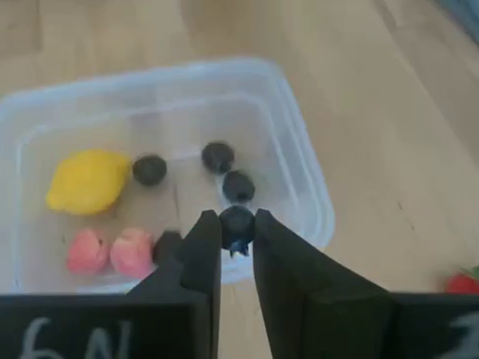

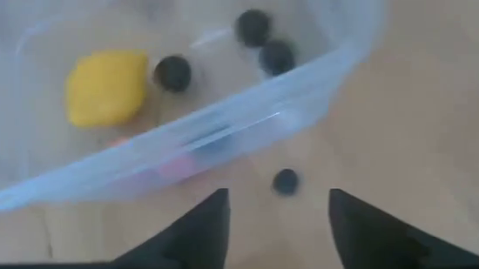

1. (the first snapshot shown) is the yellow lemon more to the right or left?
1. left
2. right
1
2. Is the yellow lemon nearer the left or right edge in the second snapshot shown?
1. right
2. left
2
